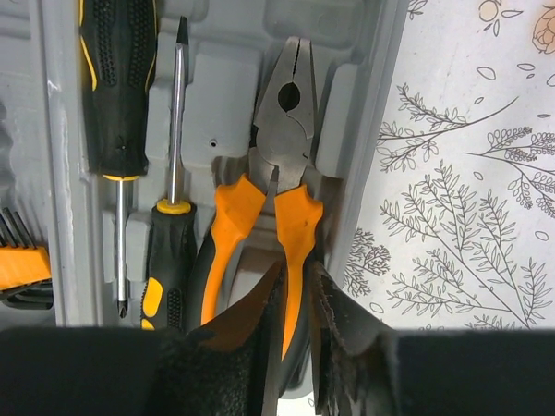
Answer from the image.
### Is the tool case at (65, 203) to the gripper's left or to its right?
Left, I think.

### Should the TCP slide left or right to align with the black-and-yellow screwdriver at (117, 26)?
Left, that's it.

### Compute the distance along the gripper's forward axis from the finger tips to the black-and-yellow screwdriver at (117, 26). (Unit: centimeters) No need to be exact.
Roughly 5 cm ahead of the tips.

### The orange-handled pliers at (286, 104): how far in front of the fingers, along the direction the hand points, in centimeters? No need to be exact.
5 cm forward.

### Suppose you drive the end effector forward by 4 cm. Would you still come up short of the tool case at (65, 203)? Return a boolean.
false

